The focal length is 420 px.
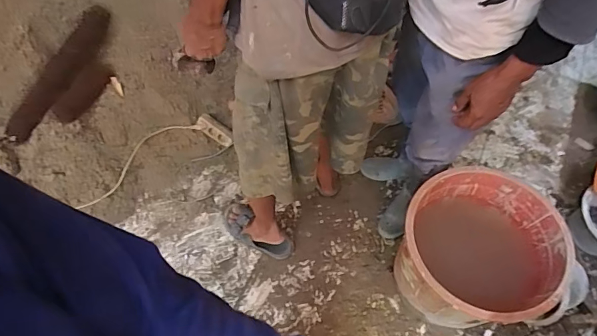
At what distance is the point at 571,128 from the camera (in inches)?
73.88

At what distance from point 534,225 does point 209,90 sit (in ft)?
4.316

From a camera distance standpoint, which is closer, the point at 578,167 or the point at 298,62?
the point at 298,62

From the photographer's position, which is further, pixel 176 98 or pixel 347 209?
pixel 176 98

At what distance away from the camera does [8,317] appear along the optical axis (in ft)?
0.660

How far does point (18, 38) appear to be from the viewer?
5.586 ft

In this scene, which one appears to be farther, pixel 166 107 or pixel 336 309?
pixel 166 107

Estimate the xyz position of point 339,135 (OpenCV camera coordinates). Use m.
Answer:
(0.112, -0.090, 1.169)

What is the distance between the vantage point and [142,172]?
1751 millimetres

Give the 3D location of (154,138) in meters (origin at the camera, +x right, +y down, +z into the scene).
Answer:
(-0.608, -0.125, 1.765)

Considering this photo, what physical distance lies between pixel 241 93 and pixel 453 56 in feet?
1.515

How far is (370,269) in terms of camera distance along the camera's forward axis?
4.942 ft

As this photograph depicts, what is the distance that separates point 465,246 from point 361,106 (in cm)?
66.8

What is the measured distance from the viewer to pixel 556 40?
28.61 inches

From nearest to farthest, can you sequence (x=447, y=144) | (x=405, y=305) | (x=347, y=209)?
(x=447, y=144)
(x=405, y=305)
(x=347, y=209)

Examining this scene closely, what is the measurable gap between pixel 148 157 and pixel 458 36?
1340mm

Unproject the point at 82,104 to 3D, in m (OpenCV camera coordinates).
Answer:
(-0.909, -0.265, 1.764)

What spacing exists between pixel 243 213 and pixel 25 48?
3.799 ft

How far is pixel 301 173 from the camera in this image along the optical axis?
113.8 centimetres

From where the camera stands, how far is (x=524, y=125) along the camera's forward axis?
188.5 centimetres

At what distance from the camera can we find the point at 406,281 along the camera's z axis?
1.242 meters

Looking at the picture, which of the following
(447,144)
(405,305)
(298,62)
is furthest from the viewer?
(405,305)

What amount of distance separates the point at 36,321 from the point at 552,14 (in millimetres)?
812
